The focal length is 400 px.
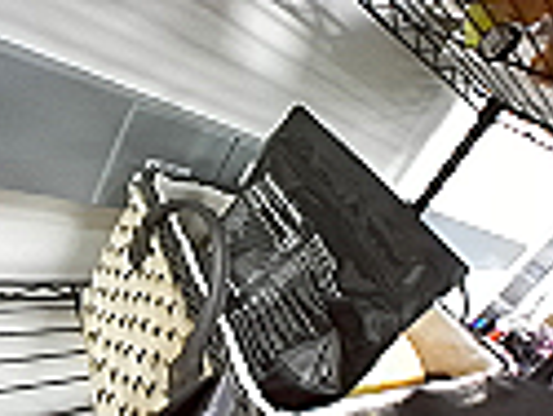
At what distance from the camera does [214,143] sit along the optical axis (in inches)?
18.71

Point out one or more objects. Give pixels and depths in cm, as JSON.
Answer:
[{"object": "basket", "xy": [139, 320], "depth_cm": 33.8}]

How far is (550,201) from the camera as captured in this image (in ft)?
4.12

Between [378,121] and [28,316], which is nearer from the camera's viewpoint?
[28,316]

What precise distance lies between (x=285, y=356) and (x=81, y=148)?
285 mm

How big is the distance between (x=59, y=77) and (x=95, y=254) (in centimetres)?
22.9

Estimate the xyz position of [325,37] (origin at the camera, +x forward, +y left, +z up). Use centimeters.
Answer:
(52.8, -6.5, 22.5)

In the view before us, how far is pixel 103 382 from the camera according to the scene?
0.36 meters

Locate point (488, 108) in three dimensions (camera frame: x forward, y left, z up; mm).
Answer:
(688, -370, 174)

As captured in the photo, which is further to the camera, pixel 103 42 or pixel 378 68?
pixel 378 68

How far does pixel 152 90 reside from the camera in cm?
44.7

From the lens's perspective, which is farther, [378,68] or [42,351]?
[378,68]

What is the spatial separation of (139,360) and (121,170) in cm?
20.3

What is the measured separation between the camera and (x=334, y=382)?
0.803ft

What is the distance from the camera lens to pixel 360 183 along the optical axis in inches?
11.39

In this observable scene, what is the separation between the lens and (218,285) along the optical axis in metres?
0.26

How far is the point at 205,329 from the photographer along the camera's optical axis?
257mm

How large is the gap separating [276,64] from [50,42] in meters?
0.26
